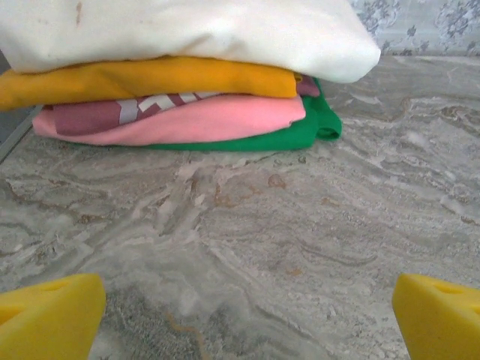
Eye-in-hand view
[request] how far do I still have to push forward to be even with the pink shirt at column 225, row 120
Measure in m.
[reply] approximately 0.161 m
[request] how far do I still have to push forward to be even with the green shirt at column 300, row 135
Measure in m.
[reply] approximately 0.162 m
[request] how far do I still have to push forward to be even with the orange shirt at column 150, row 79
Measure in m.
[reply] approximately 0.156 m
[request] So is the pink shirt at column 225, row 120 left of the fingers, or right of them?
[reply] left
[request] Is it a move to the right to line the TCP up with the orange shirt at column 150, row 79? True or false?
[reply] false
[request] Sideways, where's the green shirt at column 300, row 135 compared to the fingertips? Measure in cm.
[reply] right 4.2 cm
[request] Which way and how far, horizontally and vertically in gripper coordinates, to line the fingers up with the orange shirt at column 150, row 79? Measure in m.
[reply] left 0.071 m, up 0.046 m
